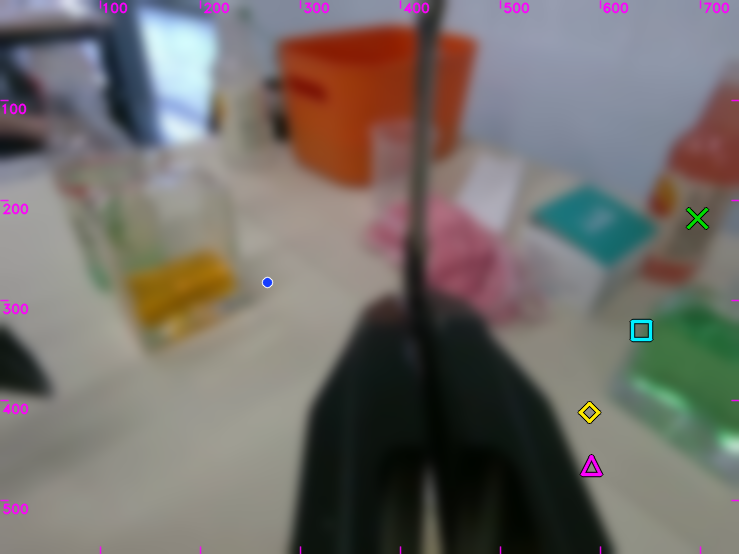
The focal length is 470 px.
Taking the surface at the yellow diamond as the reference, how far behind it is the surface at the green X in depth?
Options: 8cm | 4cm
8cm
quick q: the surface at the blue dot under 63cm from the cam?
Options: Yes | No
Yes
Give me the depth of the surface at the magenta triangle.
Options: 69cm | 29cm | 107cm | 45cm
29cm
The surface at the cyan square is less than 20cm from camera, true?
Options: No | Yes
No
